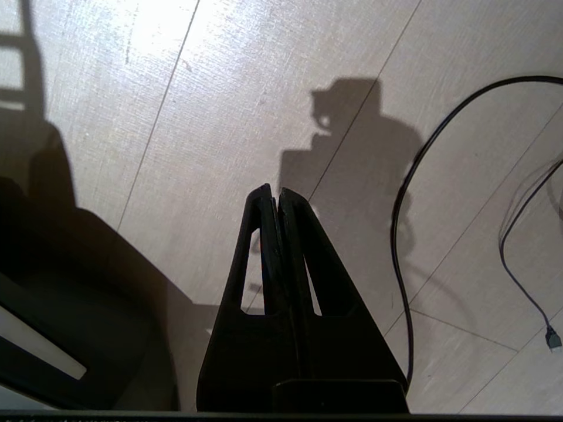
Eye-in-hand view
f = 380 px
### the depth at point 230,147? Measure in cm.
42.9 cm or so.

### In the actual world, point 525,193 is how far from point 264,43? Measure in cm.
Best guess: 36.4 cm.

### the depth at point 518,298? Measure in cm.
Roughly 56.2 cm from the viewpoint.

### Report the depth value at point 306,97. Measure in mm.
Depth: 413 mm.

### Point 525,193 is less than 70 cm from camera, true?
Yes.

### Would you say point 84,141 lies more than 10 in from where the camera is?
Yes.

